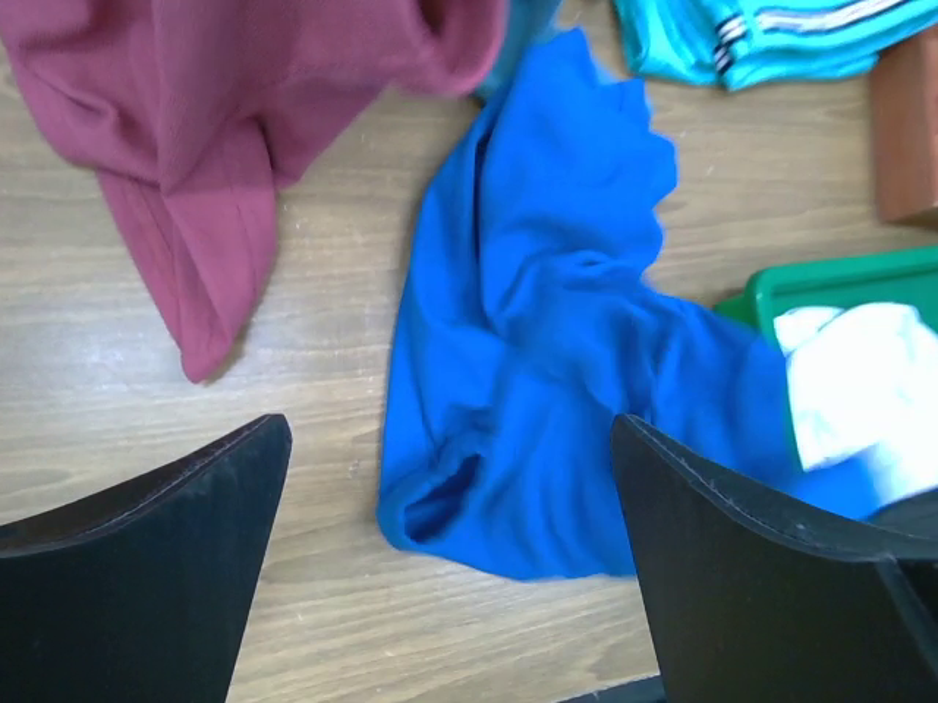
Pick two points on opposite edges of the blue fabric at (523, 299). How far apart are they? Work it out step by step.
Physical span ≈ 28.4 cm
Opposite edges: (460, 143), (634, 572)
Apparent span = √((634 − 460)² + (572 − 143)²) = 463 px
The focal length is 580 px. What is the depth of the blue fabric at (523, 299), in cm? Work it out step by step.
Distance = focal length × physical span / apparent span = 580 × 28.4 / 463 = 35.6 cm
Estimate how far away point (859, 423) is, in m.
0.426
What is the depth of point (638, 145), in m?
0.358
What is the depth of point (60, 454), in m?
0.297
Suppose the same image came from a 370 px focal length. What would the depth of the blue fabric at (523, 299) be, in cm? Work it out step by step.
Distance = focal length × physical span / apparent span = 370 × 28.4 / 463 = 22.7 cm
